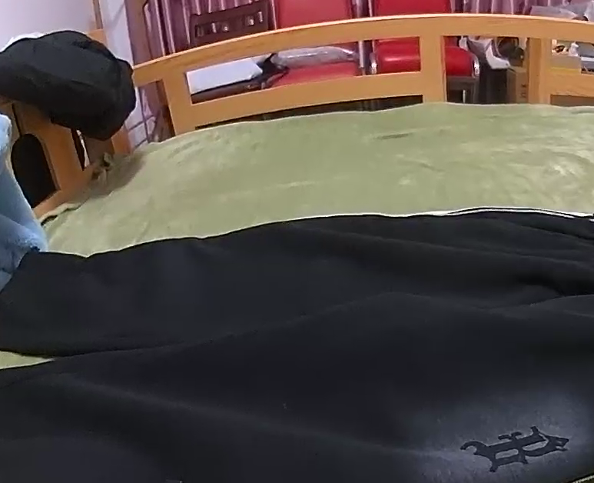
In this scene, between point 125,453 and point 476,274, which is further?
point 476,274

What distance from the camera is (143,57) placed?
8.419ft

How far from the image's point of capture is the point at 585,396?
0.308m

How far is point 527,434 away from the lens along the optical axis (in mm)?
290

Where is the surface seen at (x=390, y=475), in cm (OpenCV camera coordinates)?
(5.8, 15.1, 27.7)

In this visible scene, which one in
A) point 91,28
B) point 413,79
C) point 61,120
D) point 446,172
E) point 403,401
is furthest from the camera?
point 91,28

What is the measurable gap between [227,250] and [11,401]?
1.107ft

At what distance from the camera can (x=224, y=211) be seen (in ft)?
2.595

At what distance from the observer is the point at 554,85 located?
1.066 meters

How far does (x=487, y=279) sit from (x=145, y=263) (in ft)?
1.487

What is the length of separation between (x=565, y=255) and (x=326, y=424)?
1.083 feet

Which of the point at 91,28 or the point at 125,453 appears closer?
the point at 125,453

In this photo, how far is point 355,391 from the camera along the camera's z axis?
1.193 feet

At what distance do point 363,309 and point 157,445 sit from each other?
0.691ft

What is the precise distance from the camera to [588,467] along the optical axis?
0.238 meters

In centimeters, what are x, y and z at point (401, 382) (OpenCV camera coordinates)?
(8.2, 11.2, 35.9)

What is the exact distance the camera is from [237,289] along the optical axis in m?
0.552

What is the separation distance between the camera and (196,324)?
1.662ft

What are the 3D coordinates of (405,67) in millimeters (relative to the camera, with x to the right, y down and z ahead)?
(407, -737, 1853)

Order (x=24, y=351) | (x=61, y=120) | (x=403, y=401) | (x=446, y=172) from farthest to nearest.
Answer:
(x=61, y=120), (x=446, y=172), (x=24, y=351), (x=403, y=401)

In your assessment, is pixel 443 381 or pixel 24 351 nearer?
pixel 443 381

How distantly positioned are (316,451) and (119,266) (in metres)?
0.470

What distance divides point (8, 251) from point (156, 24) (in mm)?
2098
